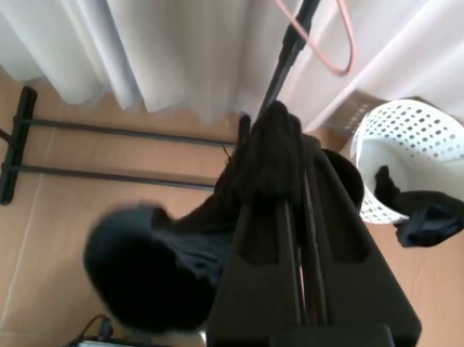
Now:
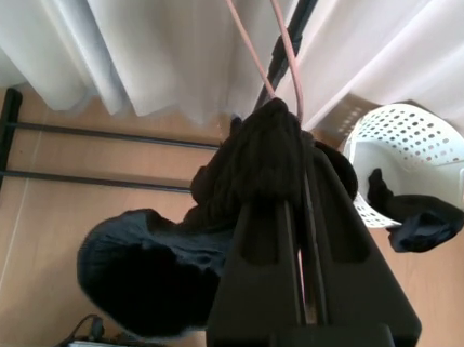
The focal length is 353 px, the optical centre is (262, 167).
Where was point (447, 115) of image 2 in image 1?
[453, 111]
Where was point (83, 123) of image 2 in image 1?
[95, 120]
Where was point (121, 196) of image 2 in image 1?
[131, 191]
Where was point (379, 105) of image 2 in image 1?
[385, 101]
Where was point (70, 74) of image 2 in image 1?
[86, 69]
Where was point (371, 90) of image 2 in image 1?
[378, 86]
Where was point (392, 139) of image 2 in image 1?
[398, 136]
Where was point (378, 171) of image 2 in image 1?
[384, 168]
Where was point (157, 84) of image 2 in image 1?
[168, 81]
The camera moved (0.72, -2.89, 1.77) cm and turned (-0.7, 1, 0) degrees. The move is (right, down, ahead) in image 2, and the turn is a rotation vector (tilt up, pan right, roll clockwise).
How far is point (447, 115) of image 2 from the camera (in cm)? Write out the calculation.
In image 1: (453, 111)
Lens distortion: small
Without the rotation = (453, 111) rotated by (0.7, -1, 0) degrees = (445, 107)
Parallax in y = 107 − 115 = -8 px, too small to triangulate
Estimated depth ≈ 109.7 cm
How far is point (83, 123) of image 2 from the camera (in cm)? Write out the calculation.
In image 1: (95, 120)
Lens distortion: small
Without the rotation = (95, 120) rotated by (0.7, -1, 0) degrees = (87, 115)
Parallax in y = 115 − 123 = -8 px, too small to triangulate
Estimated depth ≈ 121.6 cm
